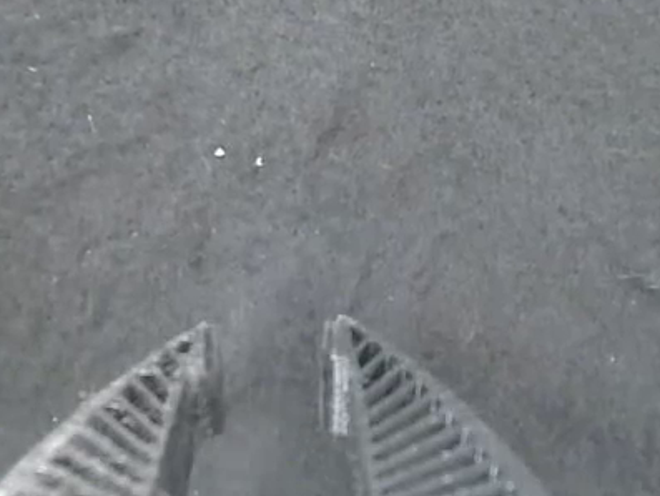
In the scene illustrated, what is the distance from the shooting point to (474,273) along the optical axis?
0.160m

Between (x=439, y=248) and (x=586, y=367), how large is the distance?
0.038 metres

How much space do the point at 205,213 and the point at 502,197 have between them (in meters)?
0.064

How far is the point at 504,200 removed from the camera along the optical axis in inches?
6.49

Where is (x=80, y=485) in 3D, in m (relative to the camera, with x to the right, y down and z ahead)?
(-0.031, 0.029, 0.091)

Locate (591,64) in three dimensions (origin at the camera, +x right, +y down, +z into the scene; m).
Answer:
(0.059, -0.041, 0.174)

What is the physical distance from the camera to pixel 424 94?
0.554ft

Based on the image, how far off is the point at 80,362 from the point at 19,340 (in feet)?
0.043

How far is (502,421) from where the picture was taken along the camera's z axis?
154 mm

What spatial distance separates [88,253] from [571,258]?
0.101 metres

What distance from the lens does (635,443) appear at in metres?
0.155

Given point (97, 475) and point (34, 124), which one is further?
point (34, 124)

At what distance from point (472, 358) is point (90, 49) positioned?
10.6 cm

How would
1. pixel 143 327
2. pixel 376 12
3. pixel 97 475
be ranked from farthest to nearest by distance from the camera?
pixel 376 12 → pixel 143 327 → pixel 97 475

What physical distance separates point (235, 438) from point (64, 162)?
0.068 meters

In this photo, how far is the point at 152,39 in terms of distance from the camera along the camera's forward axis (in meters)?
0.166

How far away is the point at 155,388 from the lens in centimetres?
11.4

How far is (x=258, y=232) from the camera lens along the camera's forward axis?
15.8 cm

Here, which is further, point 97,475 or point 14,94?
point 14,94

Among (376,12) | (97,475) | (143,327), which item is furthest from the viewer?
(376,12)

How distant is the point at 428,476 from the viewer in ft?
0.318

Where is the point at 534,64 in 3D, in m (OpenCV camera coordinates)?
(0.046, -0.041, 0.173)
